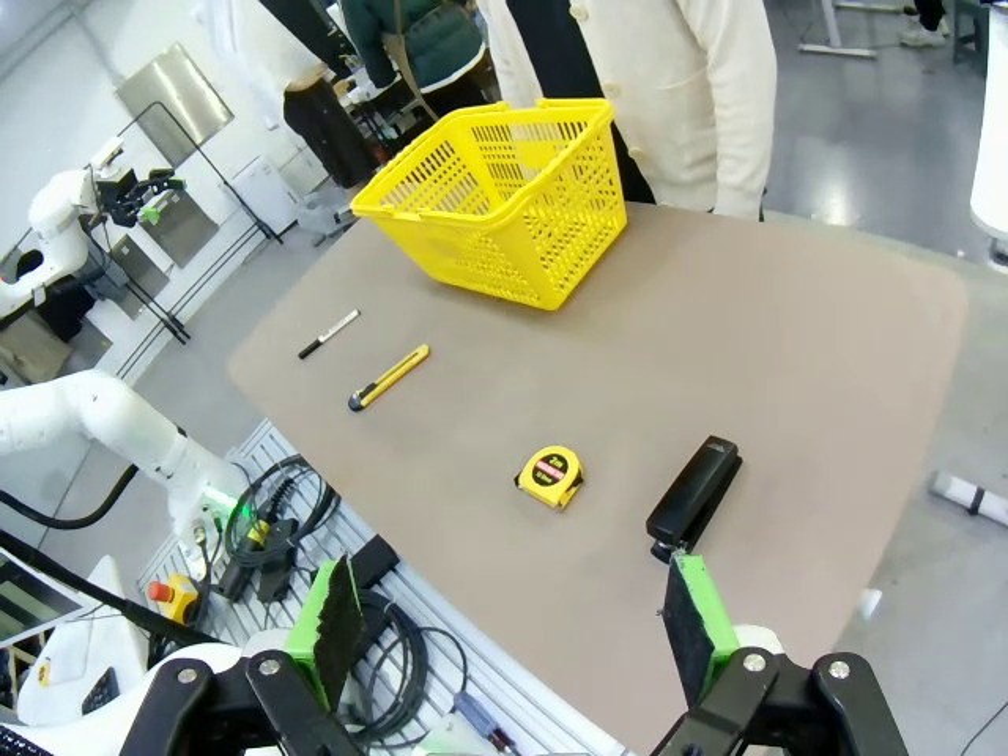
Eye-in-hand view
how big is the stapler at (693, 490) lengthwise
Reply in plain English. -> About 120 mm.
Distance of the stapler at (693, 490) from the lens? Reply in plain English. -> Looks like 464 mm.
